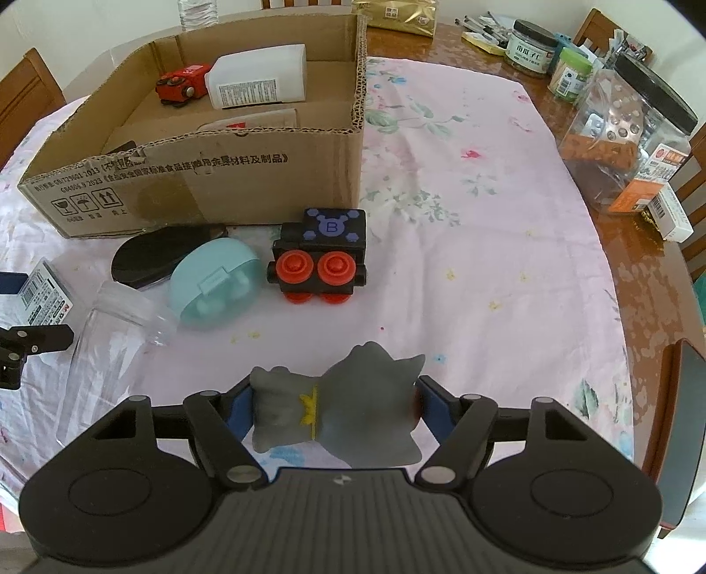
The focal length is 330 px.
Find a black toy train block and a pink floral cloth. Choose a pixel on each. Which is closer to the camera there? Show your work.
Black toy train block: at (320, 254), depth ≈ 17.2 cm
Pink floral cloth: at (489, 273), depth ≈ 19.8 cm
Compare the depths: 17.2 < 19.8
Closer to the camera: black toy train block
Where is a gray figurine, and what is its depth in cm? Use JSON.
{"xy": [361, 409], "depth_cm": 11.7}
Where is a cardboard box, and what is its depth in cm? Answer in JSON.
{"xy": [258, 174], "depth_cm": 16.0}
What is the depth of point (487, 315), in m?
0.19
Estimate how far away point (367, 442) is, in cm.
11.7
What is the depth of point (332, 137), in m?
0.14
